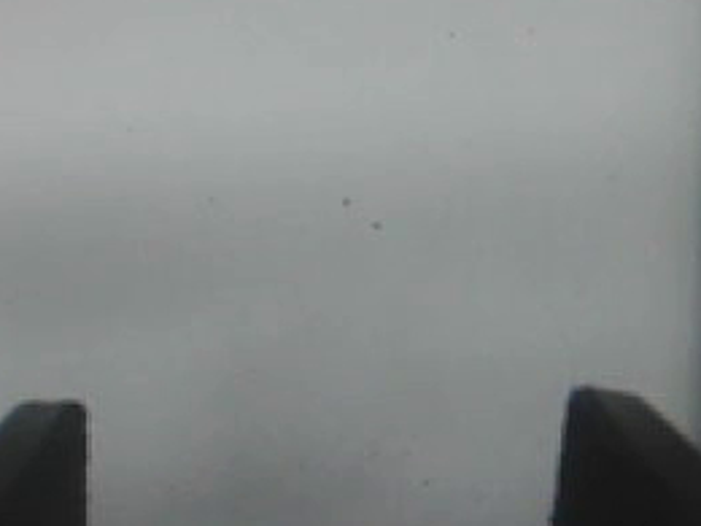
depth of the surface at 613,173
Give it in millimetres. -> 266 mm
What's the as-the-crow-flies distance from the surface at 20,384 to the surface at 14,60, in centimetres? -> 5.5 cm
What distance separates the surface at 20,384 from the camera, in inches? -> 9.1 in
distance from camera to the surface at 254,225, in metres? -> 0.242 m
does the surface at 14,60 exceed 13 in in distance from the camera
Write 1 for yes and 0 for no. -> 0
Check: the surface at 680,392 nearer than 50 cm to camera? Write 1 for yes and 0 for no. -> 1
